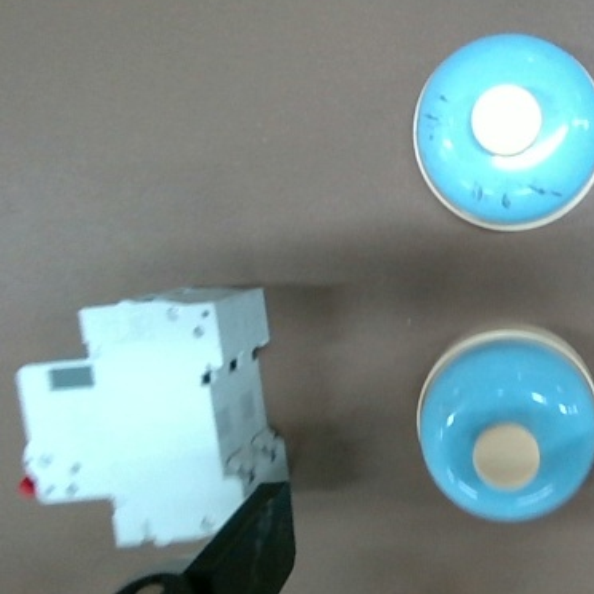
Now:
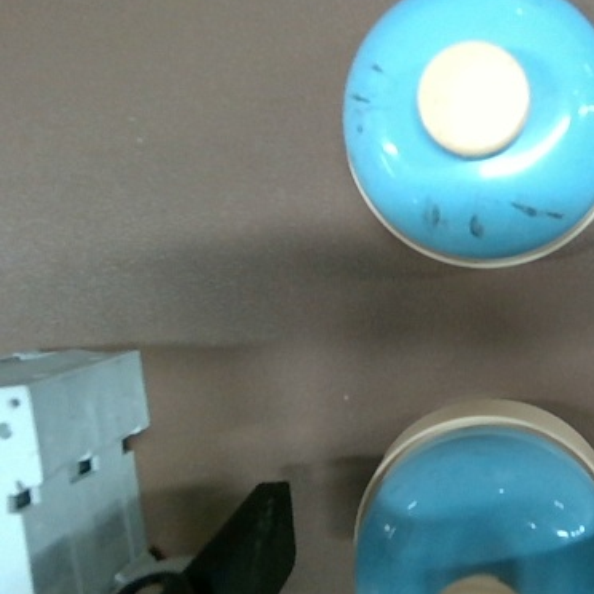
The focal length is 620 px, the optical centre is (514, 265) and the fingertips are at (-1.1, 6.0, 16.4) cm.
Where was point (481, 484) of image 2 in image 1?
[507, 373]
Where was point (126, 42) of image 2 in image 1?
[254, 70]
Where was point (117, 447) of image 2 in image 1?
[250, 354]
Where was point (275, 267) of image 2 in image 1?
[359, 230]
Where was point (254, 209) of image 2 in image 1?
[345, 189]
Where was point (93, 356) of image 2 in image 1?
[233, 291]
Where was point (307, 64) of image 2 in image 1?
[384, 87]
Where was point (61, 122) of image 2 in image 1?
[208, 126]
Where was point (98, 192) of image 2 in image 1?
[233, 176]
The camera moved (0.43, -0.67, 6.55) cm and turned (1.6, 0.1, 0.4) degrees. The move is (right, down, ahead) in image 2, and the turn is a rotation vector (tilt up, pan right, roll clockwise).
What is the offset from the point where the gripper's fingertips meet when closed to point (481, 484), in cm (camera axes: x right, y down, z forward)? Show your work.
In image 1: (507, 373)
Lens distortion: small
Corrected for the turn = (507, 373) rotated by (-1.6, -0.1, -0.4) degrees = (507, 391)
Parallax in y = 391 - 484 = -93 px
Pixels from centre = 391 - 265 = 126 px
Depth = (focal length * move down - pixels from centre * move ahead) / parallax = (620 * (-0.67) - 126 * 6.55) / (-93) = (-415.4 - 825.3) / (-93) = -1240.7 / (-93) = 13.3 cm
Right of the camera = (x - centre x) * depth / focal length = (481 - 514) * 13.3 / 620 = -0.7 cm
Down from the camera = (y - centre y) * depth / focal length = (484 - 265) * 13.3 / 620 = 4.7 cm
Offset = (right, down, depth) - fingertips = (-0.7, 4.7, 13.3) - (-1.1, 6.0, 16.4) = (0.4, -1.3, -3.1) cm
Would closing now pinch that exact spot? maybe
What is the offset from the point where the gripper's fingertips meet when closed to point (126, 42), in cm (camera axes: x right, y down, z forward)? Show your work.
In image 1: (254, 70)
Lens distortion: small
Corrected for the turn = (254, 70) rotated by (-1.6, -0.1, -0.4) degrees = (254, 91)
Parallax in x = 254 - 126 = 128 px
Pixels from centre = 254 - 514 = -260 px
Depth = (focal length * move right - pixels from centre * move ahead) / parallax = (620 * 0.43 - (-260) * 6.55) / 128 = (266.6 - (-1703)) / 128 = 1969.6 / 128 = 15.4 cm
Right of the camera ≈ -9.8 cm
Down from the camera ≈ -5.6 cm
Offset = (right, down, depth) - fingertips = (-9.8, -5.6, 15.4) - (-1.1, 6.0, 16.4) = (-8.7, -11.6, -1.0) cm
Would closing now pinch that exact spot? no
